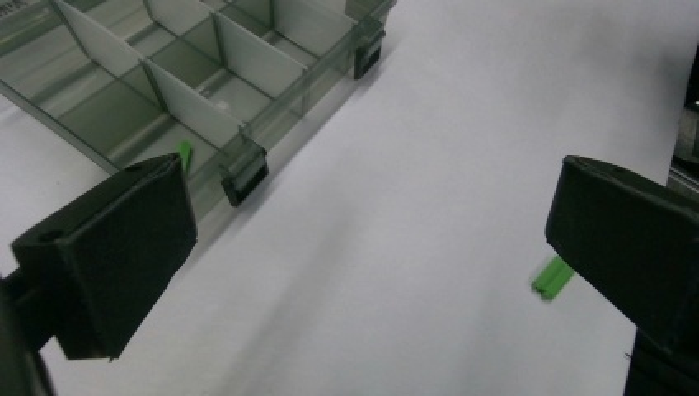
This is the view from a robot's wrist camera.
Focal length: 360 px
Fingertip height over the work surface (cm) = 8.7
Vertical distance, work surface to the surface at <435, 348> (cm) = 0.0
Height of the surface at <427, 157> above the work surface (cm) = 0.0
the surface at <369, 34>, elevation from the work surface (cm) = 3.4
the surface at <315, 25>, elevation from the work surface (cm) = 2.3
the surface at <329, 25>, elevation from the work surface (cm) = 2.9
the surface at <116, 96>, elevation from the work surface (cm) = 3.1
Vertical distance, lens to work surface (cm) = 17.9
